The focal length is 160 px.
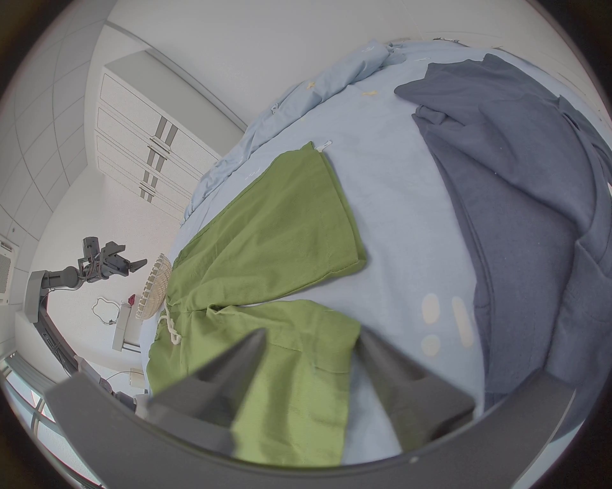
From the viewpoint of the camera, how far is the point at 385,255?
0.340 feet

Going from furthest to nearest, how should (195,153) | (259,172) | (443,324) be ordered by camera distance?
(195,153), (259,172), (443,324)

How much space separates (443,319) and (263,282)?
14.2 centimetres

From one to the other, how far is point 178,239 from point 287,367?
108.1 cm

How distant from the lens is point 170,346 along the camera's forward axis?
0.767ft

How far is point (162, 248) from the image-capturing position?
2.041m

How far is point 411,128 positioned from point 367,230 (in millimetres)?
141

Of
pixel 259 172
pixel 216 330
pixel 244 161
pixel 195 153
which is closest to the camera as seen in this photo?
pixel 216 330

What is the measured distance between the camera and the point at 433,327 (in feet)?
0.219

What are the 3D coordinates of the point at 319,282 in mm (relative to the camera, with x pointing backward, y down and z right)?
(-125, 29, 11)

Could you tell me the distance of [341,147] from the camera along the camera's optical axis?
200 mm

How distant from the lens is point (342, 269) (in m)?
0.112

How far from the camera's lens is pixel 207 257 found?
10.41 inches

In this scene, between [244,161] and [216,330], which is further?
[244,161]

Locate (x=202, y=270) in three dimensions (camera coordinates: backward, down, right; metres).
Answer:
(-0.261, 0.044, -0.180)

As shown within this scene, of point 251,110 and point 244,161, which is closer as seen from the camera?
point 244,161

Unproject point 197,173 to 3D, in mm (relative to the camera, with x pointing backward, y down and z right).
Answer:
(-1320, -682, -1016)

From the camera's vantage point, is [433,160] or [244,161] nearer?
[433,160]

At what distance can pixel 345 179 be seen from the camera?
0.544 ft

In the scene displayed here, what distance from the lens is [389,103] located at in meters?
0.187

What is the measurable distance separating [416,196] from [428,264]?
55 mm

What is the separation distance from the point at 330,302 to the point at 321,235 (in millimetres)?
55

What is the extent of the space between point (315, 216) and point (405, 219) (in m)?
0.079
